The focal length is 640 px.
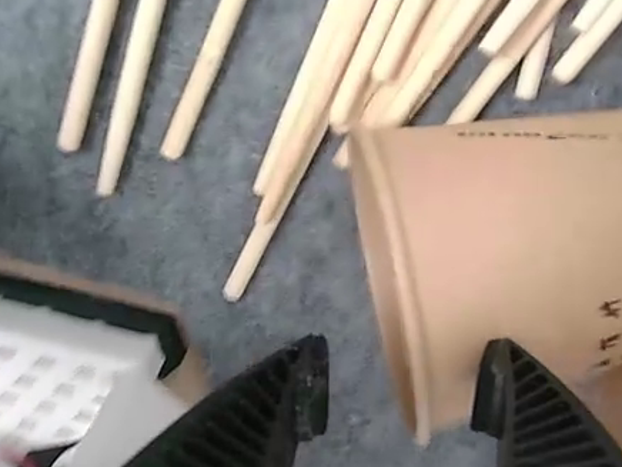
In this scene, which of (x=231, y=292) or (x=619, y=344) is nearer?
(x=619, y=344)

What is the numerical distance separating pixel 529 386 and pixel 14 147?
146 millimetres

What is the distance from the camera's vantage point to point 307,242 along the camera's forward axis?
0.607 feet

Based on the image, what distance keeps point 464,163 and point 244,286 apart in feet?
0.273

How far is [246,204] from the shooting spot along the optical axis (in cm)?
18.3

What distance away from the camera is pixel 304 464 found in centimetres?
21.4

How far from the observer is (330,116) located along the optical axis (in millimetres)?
167

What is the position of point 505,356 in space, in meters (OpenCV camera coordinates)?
(0.038, 0.024, 0.123)

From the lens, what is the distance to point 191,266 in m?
0.191

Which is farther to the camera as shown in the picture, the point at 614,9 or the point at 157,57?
the point at 157,57

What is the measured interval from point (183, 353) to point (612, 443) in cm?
13.8

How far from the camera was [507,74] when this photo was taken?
0.531 ft

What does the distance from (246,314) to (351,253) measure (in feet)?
0.124

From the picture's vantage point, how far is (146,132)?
0.179 metres

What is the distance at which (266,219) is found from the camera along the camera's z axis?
0.585 ft

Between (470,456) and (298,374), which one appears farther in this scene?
(470,456)

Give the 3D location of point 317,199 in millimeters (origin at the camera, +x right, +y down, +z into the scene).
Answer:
(2, -10, 180)

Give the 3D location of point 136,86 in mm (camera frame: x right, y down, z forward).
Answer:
(-44, -37, 172)

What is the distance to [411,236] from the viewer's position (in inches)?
4.95

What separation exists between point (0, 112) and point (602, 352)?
0.531ft

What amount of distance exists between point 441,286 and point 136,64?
0.097 meters

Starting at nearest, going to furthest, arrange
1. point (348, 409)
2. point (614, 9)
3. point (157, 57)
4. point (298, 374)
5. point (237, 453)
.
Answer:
point (237, 453) < point (298, 374) < point (614, 9) < point (157, 57) < point (348, 409)

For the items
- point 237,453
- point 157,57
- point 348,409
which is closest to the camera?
point 237,453
